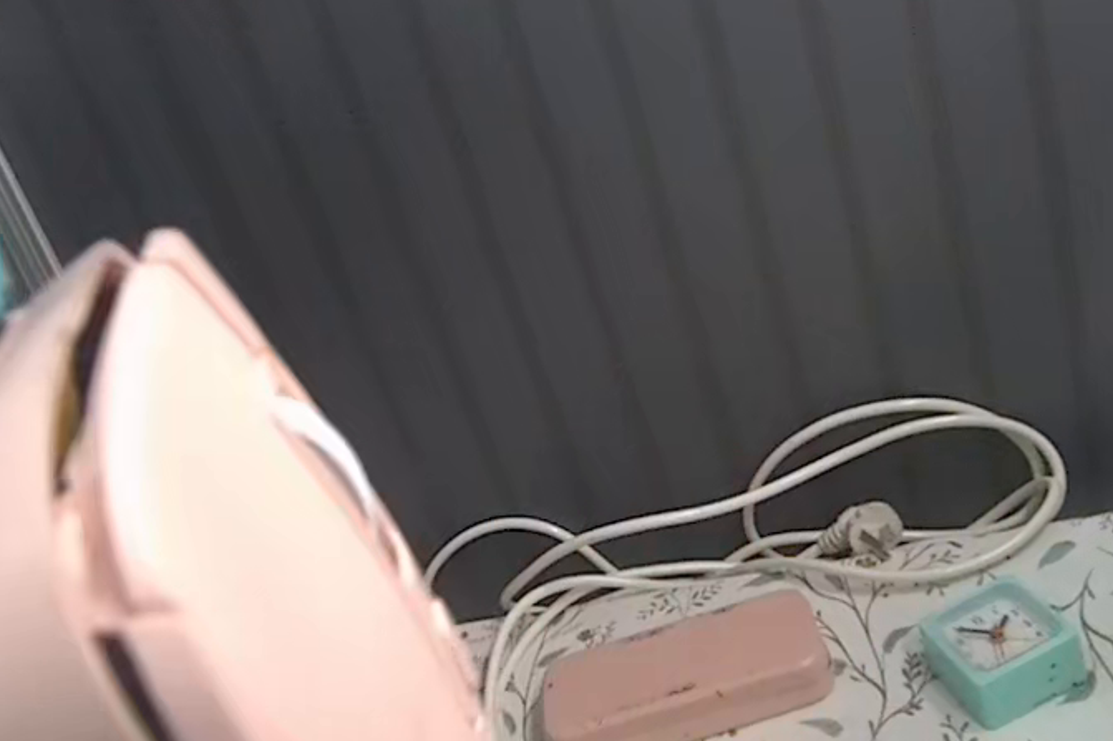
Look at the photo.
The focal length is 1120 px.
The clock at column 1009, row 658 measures 7.3 cm across.
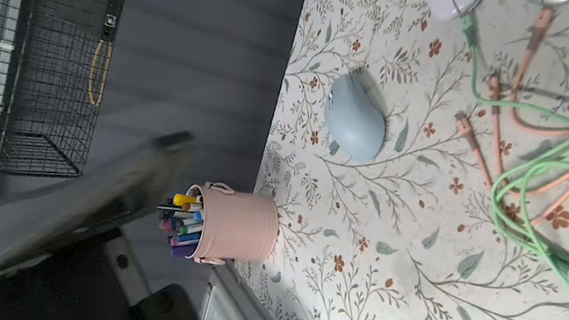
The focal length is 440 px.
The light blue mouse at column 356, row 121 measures 5.9 cm across.
